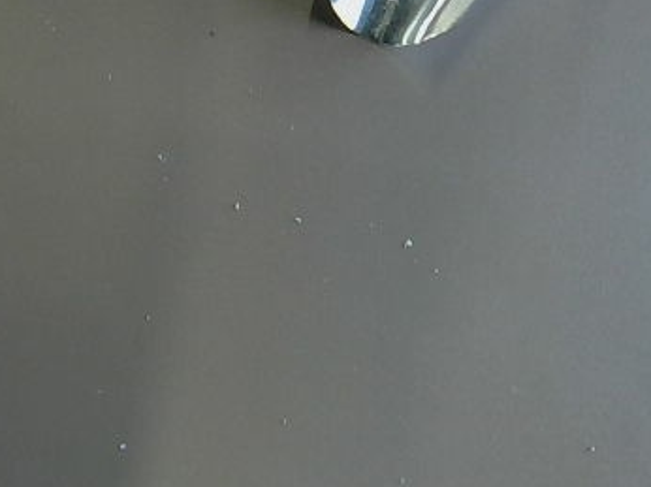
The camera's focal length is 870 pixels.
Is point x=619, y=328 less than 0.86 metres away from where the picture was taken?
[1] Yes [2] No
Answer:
[1] Yes
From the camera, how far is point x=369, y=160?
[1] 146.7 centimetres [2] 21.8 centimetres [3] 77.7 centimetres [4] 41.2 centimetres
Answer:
[4] 41.2 centimetres
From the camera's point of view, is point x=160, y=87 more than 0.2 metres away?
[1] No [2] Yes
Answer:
[2] Yes
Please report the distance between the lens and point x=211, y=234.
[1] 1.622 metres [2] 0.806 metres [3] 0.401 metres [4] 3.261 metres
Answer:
[3] 0.401 metres
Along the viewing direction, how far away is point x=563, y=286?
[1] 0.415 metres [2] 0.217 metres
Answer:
[1] 0.415 metres
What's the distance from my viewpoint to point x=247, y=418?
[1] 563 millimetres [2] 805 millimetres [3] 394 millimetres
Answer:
[3] 394 millimetres
